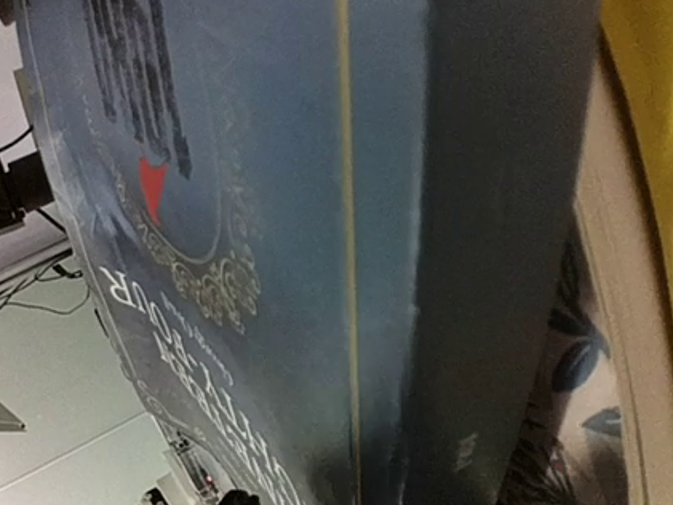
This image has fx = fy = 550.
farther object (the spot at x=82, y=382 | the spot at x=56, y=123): spot at x=82, y=382
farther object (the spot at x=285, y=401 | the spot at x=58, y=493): spot at x=58, y=493
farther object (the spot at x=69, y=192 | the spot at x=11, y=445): spot at x=11, y=445
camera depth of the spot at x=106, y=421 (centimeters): 176
